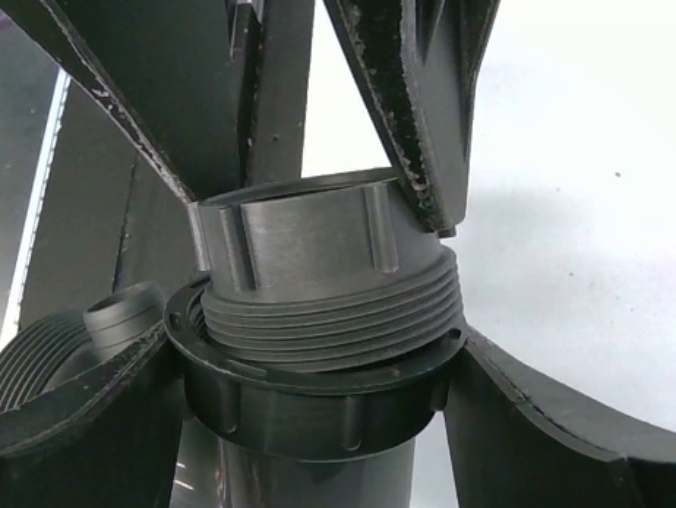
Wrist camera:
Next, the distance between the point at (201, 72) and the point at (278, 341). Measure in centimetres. 6.1 centimetres
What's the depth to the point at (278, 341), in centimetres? 11.0 centimetres
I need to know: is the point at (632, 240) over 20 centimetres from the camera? yes
